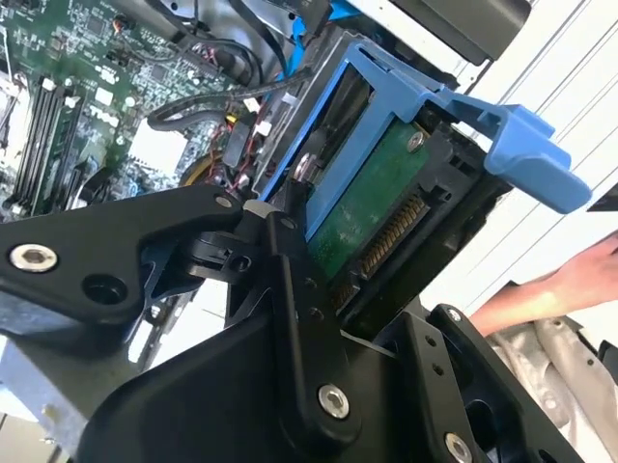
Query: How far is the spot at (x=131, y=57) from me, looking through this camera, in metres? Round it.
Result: 0.33 metres.
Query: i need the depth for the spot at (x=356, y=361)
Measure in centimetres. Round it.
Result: 9 centimetres.
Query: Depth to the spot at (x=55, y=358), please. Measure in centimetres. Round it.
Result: 6 centimetres.
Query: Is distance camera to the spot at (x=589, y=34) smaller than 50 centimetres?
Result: Yes.
